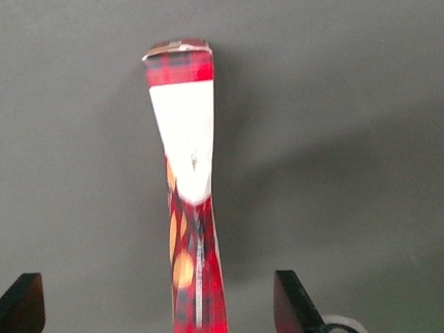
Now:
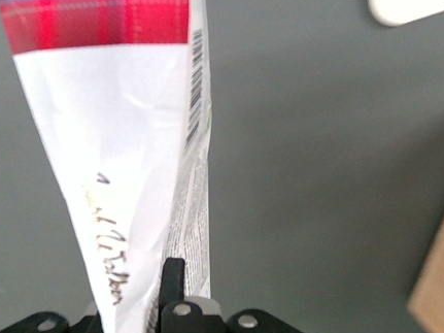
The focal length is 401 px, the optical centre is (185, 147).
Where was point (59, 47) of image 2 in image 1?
moved
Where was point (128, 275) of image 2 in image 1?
moved
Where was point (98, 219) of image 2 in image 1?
moved
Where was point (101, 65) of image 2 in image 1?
moved
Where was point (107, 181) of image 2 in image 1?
moved
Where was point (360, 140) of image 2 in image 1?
out of view
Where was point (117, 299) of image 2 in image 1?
moved
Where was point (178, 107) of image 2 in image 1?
moved
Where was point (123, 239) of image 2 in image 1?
moved
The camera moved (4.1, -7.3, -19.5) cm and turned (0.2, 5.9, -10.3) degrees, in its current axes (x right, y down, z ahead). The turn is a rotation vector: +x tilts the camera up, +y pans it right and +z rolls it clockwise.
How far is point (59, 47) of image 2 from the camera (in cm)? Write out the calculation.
Match in image 1: it moved, so can't triangulate
Estimated depth ≈ 7.7 cm
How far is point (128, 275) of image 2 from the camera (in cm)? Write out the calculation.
Match in image 1: it moved, so can't triangulate
Estimated depth ≈ 8.9 cm
